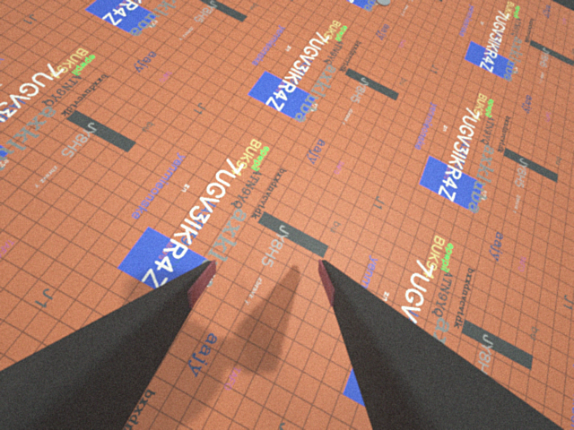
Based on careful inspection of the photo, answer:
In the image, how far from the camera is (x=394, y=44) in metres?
0.26

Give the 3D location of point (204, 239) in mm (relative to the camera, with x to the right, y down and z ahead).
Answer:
(-65, 20, 175)

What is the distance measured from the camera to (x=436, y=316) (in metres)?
0.18

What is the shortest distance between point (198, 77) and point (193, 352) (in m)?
0.24

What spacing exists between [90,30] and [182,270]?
0.26m

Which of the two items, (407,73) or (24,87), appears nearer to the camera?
(24,87)

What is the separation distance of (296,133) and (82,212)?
0.19m

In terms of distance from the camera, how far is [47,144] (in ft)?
0.59

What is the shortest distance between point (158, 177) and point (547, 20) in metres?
0.54

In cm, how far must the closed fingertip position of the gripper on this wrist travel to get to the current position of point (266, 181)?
8.0

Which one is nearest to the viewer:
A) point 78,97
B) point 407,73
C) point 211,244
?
point 211,244

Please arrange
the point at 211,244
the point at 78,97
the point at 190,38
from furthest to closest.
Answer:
the point at 190,38, the point at 78,97, the point at 211,244

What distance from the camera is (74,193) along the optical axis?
17.3cm

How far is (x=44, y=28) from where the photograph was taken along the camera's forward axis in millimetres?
210

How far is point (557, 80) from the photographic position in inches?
10.71

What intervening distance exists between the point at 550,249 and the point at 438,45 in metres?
0.25

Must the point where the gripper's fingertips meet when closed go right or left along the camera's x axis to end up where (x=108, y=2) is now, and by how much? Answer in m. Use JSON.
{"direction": "left", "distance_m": 0.171}

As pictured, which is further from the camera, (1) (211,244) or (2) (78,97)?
(2) (78,97)

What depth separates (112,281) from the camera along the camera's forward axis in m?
0.16

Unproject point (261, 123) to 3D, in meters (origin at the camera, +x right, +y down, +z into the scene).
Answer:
(-0.024, -0.087, 0.209)

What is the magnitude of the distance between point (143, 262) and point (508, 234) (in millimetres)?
318

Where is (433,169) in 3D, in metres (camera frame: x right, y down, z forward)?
(0.144, -0.044, 0.216)

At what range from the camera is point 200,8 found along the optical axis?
23.9 centimetres

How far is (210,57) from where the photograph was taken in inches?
8.77

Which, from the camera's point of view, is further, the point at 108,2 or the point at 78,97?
the point at 108,2

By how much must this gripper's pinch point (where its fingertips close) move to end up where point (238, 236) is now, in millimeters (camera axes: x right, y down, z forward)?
(-27, -16, 33)
